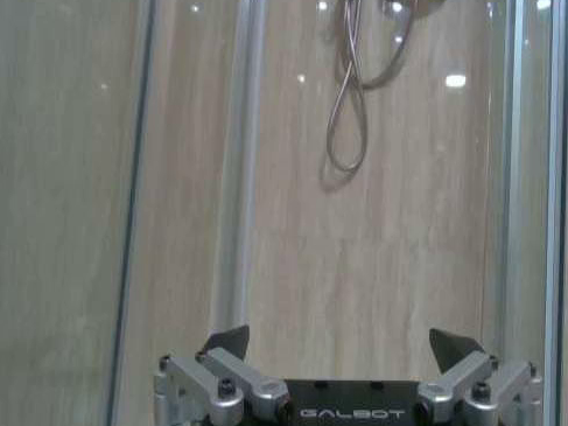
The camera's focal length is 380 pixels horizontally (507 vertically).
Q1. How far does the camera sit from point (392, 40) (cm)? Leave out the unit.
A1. 108.1

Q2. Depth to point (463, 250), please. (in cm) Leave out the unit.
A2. 95.7

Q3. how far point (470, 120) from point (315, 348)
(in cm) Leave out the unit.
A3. 62.5

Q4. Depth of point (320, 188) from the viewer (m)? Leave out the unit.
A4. 1.087

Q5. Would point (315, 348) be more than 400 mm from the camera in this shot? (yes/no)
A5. Yes.

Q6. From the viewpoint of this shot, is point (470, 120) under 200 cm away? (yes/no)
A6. Yes.

